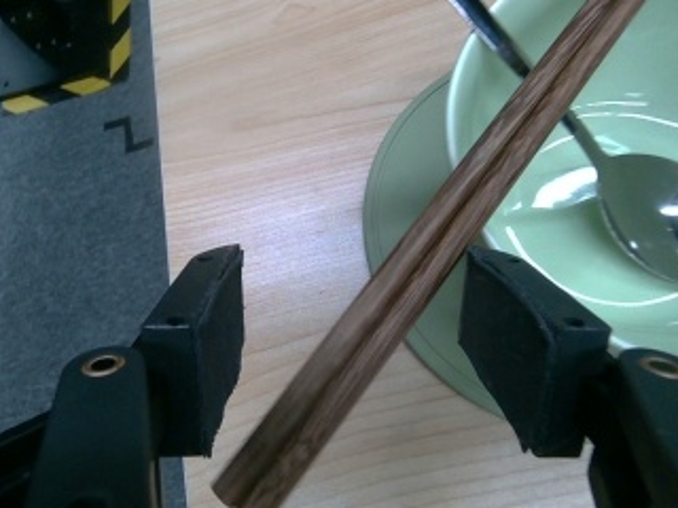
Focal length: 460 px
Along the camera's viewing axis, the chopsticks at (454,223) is 9 centimeters out.
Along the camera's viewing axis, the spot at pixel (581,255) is 16 centimeters out.
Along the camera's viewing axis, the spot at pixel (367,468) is 16 centimeters out.
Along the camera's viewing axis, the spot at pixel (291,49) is 22 centimeters out.
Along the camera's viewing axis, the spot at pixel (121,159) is 99 centimeters out.
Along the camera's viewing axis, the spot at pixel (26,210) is 98 centimeters out.
